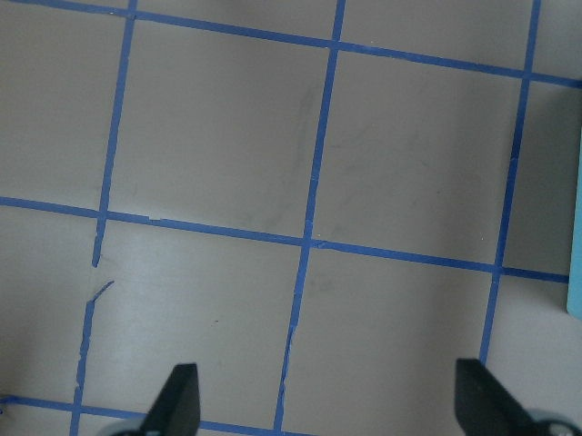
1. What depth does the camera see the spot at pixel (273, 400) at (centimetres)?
The depth is 51.8 centimetres.
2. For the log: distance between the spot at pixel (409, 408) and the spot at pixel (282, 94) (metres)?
That's roughly 0.419 metres.
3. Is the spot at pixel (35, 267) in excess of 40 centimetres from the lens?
yes
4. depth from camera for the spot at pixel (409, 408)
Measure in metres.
0.523 metres.
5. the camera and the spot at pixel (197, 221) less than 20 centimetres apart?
no
